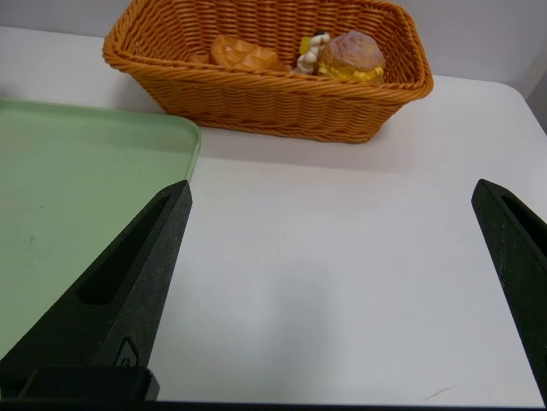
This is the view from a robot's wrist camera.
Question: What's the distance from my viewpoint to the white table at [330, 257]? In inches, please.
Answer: 11.9 in.

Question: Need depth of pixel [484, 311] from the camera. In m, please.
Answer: 0.276 m.

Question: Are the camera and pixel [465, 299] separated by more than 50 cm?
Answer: No.

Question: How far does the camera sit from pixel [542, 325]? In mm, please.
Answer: 83 mm.

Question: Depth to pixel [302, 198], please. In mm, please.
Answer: 345 mm.

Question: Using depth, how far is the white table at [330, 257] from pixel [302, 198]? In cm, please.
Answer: 6.7 cm.

